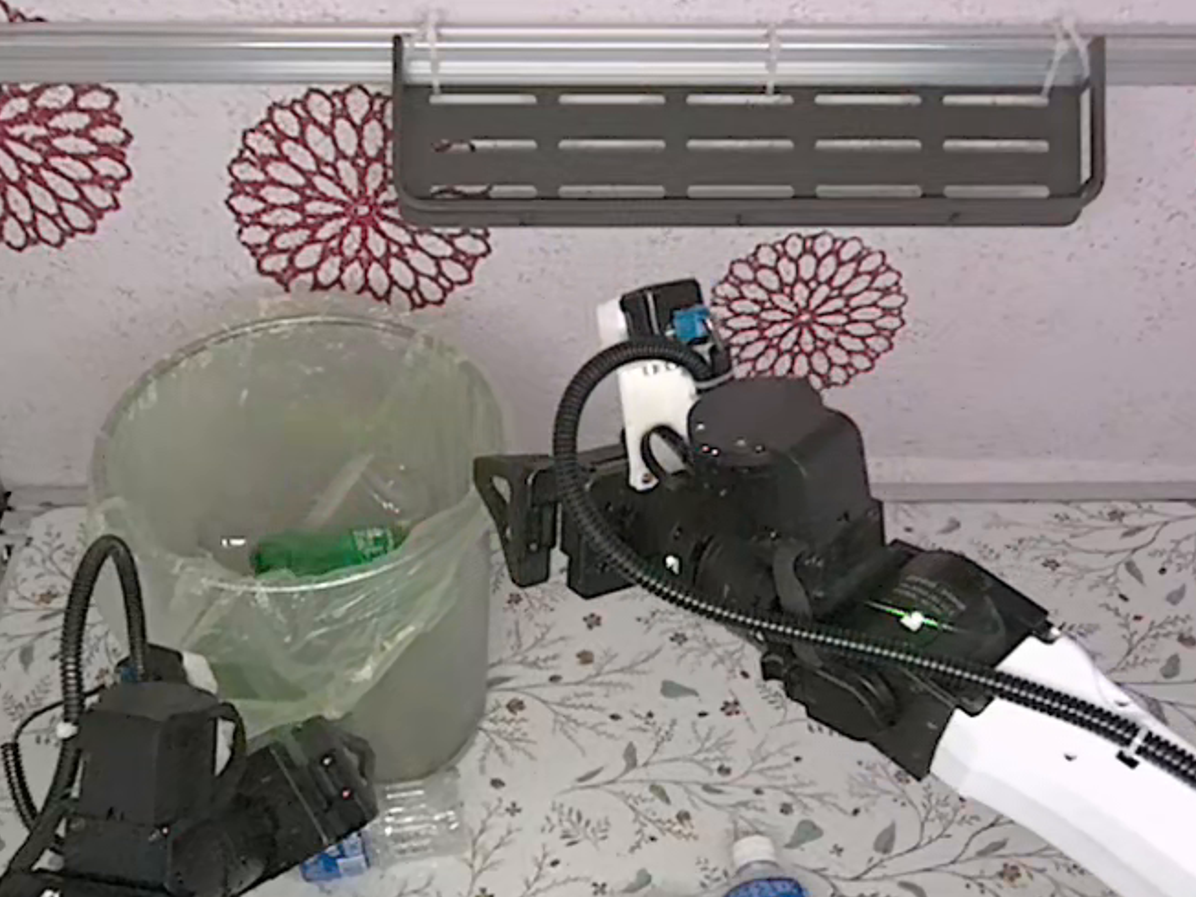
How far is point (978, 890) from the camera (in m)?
0.987
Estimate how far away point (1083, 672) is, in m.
0.526
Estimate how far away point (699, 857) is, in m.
1.001
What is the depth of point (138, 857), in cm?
63.2
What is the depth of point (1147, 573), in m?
1.188
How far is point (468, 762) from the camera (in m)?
1.057
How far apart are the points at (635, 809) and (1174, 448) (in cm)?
63.1
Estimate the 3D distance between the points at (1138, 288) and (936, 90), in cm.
28.8
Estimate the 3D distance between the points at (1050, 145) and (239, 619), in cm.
64.4
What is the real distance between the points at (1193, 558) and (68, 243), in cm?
97.6
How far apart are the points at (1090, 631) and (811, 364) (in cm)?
32.8
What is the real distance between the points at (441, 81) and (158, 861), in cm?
58.9
